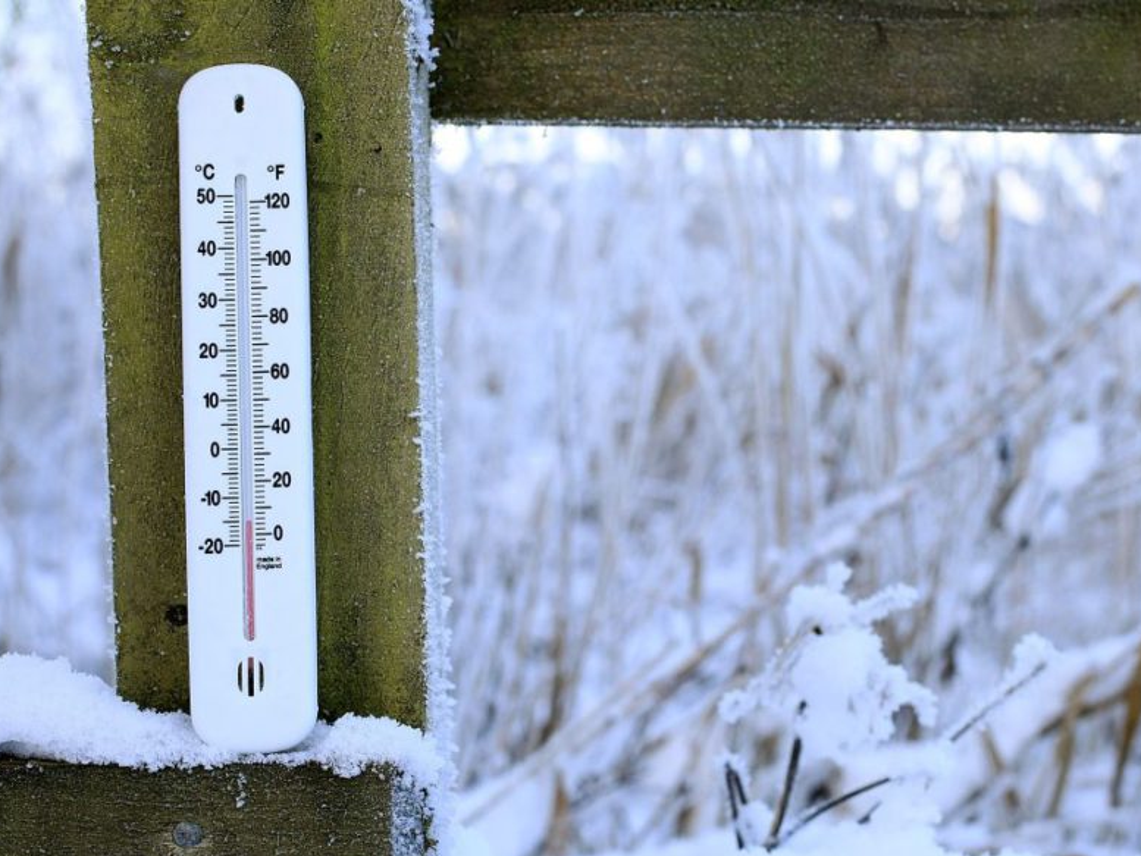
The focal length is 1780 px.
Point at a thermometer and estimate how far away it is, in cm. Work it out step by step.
Pixel: (245, 408)
Endpoints: (240, 63), (256, 749)
Size in pixels = sqrt((256 - 240)**2 + (749 - 63)**2) = 686 px
Actual size ~ 20.3 cm
Depth = focal length * actual size / size in pixels = 1780 * 20.3 / 686 = 52.7 cm
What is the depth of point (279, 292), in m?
0.53
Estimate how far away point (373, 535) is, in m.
0.54
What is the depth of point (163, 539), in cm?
54.3
